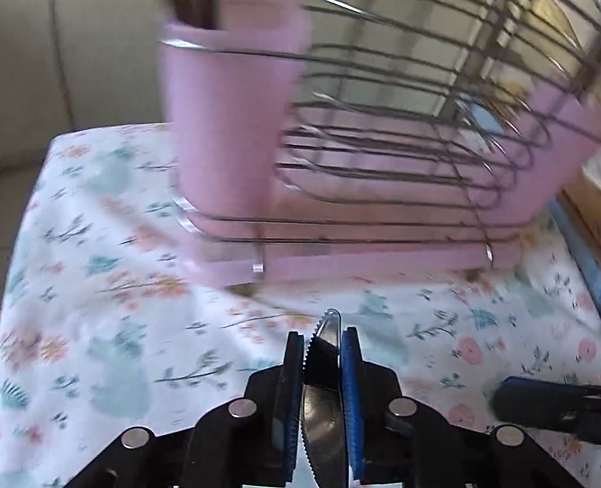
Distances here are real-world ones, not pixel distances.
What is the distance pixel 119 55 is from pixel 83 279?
75.1 cm

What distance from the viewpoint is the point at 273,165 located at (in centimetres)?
17.3

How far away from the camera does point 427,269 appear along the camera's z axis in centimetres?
23.6

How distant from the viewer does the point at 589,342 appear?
0.231 m

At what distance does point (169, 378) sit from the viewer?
0.601 feet

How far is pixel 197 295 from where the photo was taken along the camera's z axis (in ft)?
0.711

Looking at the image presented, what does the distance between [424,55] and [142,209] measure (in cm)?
99.5

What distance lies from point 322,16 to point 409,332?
2.737 ft

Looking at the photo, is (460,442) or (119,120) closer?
(460,442)

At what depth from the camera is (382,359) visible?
21.2cm

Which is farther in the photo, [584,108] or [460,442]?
[584,108]

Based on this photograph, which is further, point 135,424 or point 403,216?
point 403,216

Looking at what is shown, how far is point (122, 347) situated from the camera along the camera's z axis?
18.7 centimetres

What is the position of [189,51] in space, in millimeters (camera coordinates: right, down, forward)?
(-40, -68, 108)

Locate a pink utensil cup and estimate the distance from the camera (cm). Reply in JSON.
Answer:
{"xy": [230, 114], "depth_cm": 13.4}

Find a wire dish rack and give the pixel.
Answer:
(412, 120)

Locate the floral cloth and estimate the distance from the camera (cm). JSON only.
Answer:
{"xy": [104, 308], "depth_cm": 19.7}

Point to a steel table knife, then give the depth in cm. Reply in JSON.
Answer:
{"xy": [325, 422], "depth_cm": 9.6}

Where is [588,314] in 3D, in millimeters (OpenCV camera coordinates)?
(278, 68, 251)

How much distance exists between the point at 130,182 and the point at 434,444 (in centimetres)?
27.0

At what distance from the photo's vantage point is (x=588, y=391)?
0.108 metres
